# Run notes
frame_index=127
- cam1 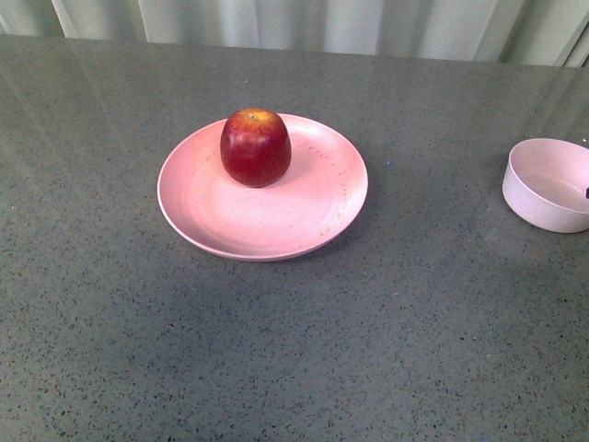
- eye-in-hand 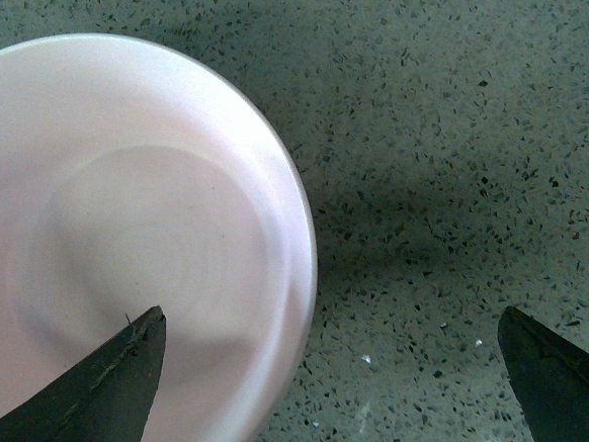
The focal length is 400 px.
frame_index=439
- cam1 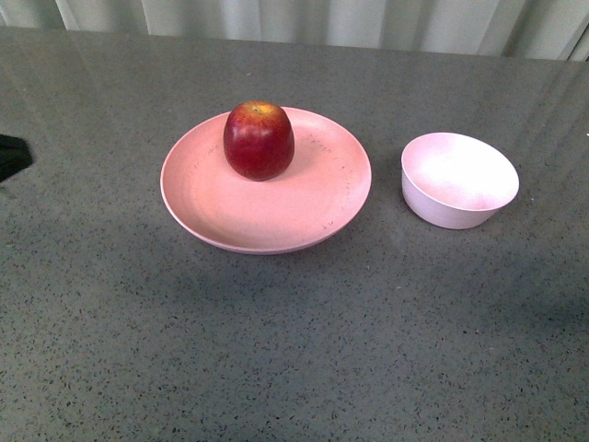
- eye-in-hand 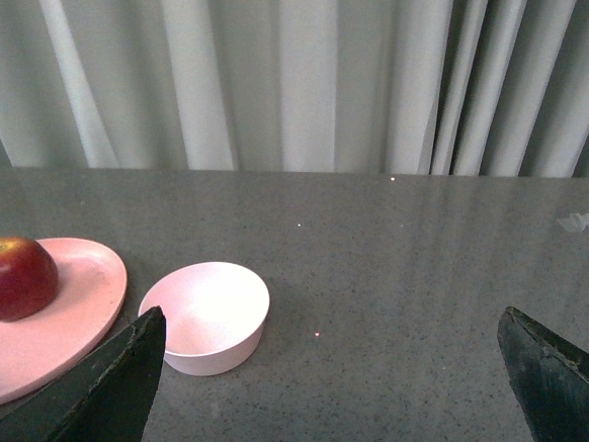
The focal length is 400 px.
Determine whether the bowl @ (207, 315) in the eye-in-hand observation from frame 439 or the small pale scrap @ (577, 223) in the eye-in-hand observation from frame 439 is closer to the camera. The bowl.
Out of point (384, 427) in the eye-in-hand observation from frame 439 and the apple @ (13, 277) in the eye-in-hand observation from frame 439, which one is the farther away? The apple @ (13, 277) in the eye-in-hand observation from frame 439.
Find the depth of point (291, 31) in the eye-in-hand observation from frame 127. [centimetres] 14.8 centimeters.
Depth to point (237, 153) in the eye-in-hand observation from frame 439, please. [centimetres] 75.4 centimeters.
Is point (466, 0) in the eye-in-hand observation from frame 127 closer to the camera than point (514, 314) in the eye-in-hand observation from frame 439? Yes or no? No.
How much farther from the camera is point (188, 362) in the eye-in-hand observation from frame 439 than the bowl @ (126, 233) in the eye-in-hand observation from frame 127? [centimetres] 20.6 centimeters.
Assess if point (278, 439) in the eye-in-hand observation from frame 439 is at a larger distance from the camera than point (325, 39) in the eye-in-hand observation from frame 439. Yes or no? No.
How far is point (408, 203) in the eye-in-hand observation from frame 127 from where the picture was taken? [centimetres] 13.6 centimeters.
